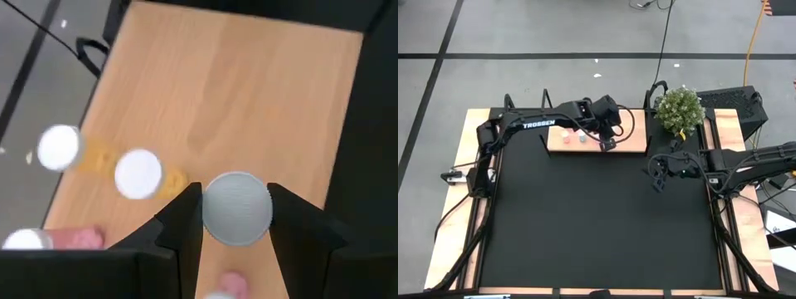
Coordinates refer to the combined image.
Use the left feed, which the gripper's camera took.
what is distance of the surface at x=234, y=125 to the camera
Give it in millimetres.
About 199 mm from the camera.
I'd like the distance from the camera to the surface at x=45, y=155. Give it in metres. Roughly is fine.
The surface at x=45, y=155 sits about 0.15 m away.
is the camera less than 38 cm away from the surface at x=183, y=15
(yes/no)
Yes.
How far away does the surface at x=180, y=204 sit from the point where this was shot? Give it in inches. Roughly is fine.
3 in.
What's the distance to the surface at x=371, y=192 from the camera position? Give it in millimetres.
205 mm, roughly.
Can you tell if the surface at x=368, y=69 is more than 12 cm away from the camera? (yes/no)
Yes.
